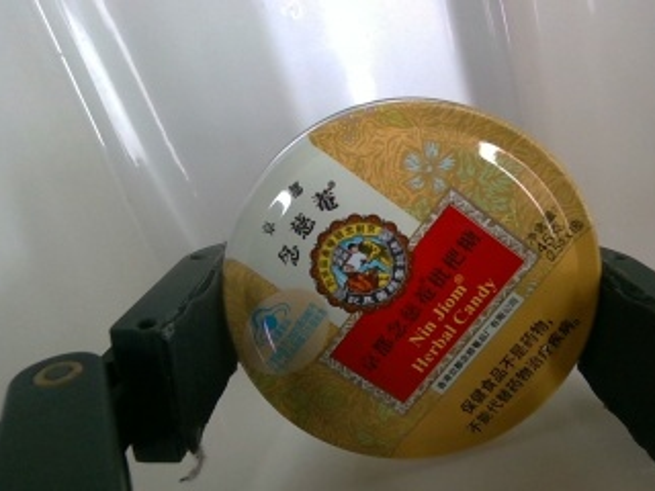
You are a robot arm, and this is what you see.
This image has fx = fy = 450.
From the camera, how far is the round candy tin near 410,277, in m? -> approx. 0.073 m
